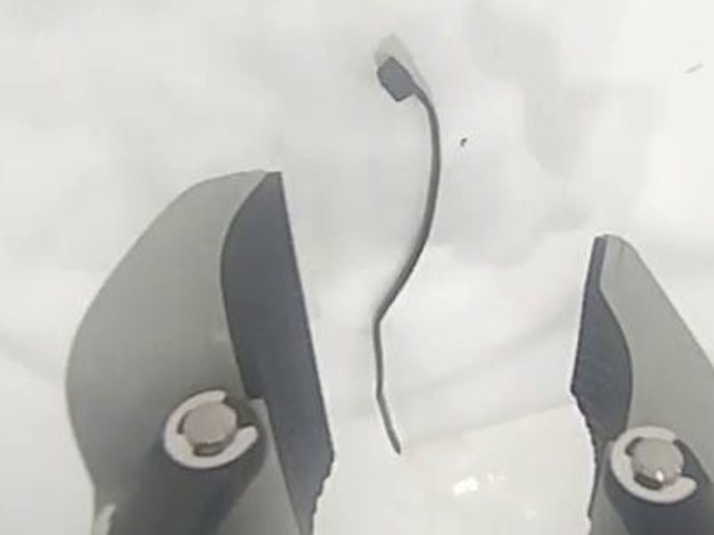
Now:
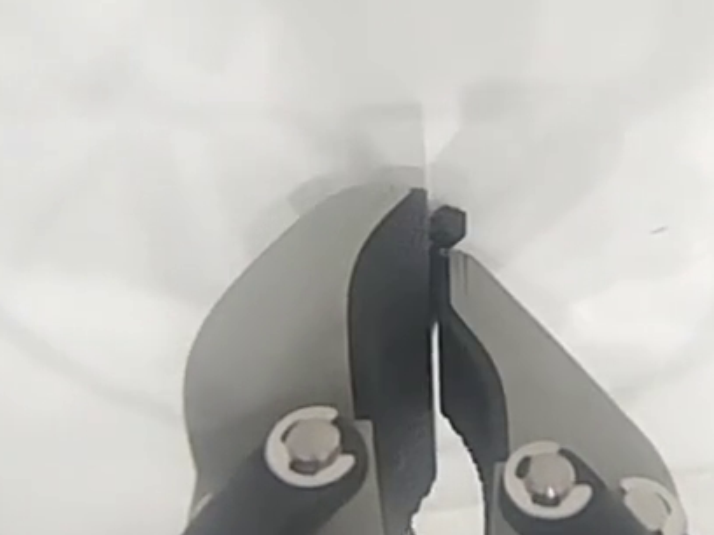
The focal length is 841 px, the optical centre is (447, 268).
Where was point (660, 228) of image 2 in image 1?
[682, 71]
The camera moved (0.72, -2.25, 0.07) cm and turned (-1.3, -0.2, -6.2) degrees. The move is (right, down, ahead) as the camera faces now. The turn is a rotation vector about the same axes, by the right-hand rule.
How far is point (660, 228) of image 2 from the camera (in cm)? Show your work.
Match in image 1: (682, 71)
Lens distortion: small
With the camera's turn undone = (682, 71) rotated by (1.3, 0.2, 6.2) degrees = (707, 78)
Parallax in y = 78 - 228 = -150 px
Pixels from centre = 78 - 268 = -190 px
Depth = (focal length · move down - pixels from centre · move ahead) / parallax = (841 · (-2.25) - (-190) · 0.07) / (-150) = (-1892.25 - (-13.3)) / (-150) = -1878.95 / (-150) = 12.5 cm
